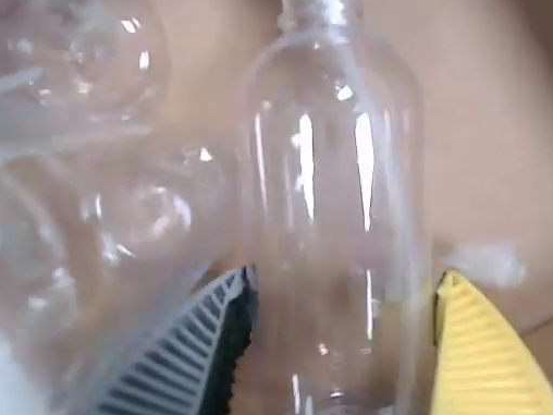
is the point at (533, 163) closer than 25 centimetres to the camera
yep

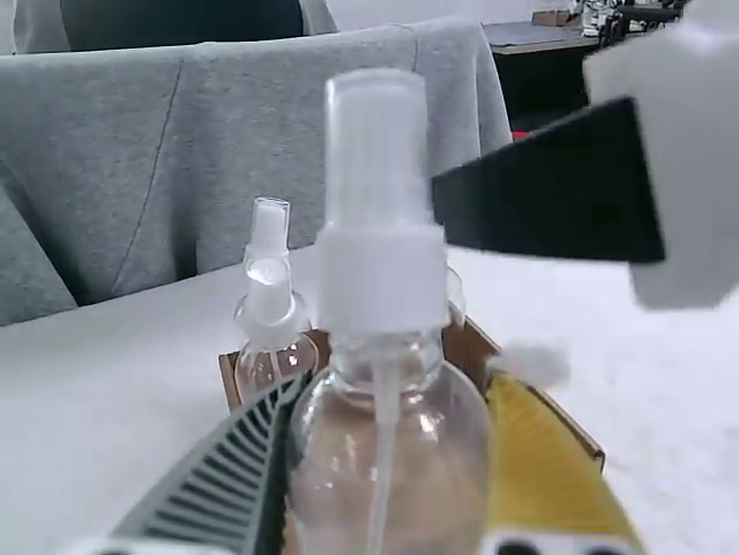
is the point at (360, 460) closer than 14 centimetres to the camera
yep

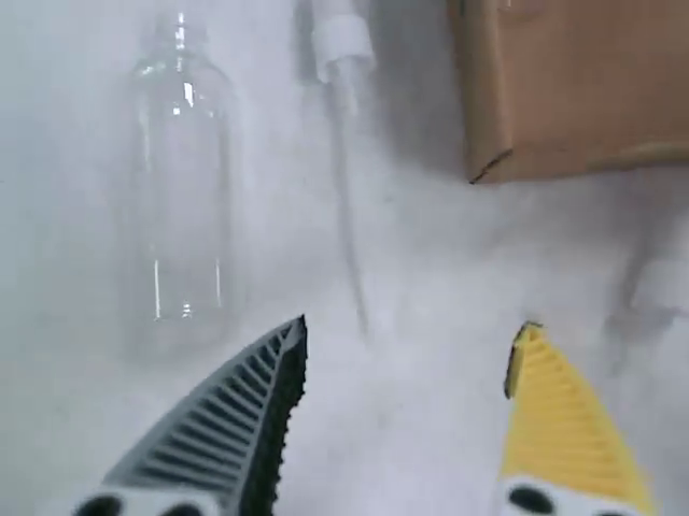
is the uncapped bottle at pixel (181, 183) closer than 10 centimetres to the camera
nope

